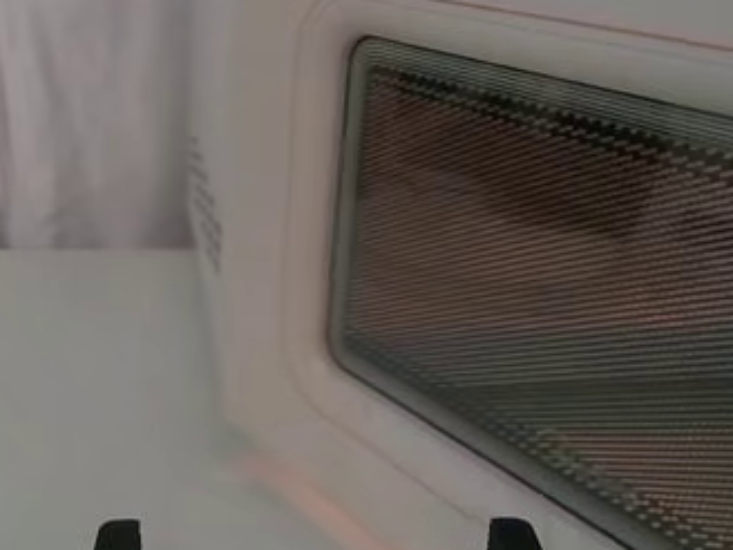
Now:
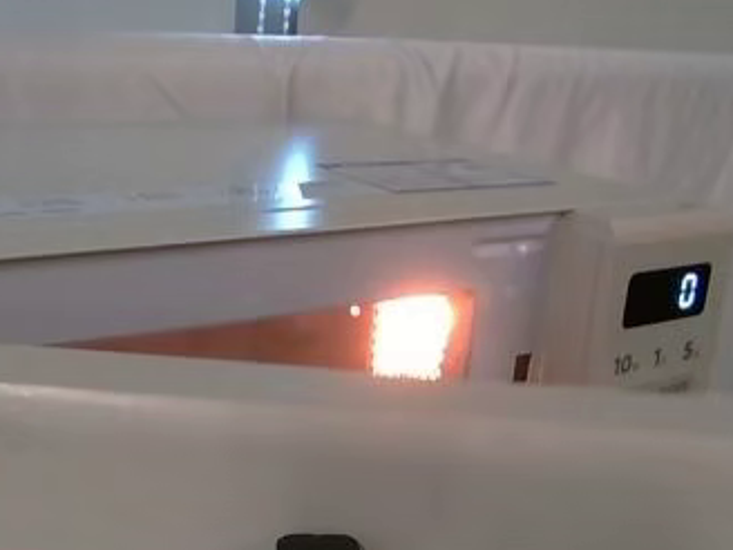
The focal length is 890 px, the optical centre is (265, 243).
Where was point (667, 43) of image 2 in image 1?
out of view
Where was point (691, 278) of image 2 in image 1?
out of view
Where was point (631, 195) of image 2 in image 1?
out of view
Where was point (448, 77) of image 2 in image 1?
out of view
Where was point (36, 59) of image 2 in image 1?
out of view
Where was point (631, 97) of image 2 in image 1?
out of view
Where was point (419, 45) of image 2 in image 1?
out of view
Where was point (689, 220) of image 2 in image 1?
out of view
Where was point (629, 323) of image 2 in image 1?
out of view
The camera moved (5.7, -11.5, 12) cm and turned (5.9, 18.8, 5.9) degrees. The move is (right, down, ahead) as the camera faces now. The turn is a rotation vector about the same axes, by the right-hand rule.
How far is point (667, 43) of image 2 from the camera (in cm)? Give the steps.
Match in image 1: out of view, so can't triangulate
Depth ≈ 102.4 cm
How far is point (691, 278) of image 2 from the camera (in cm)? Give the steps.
Match in image 1: out of view, so can't triangulate
Depth ≈ 37.2 cm
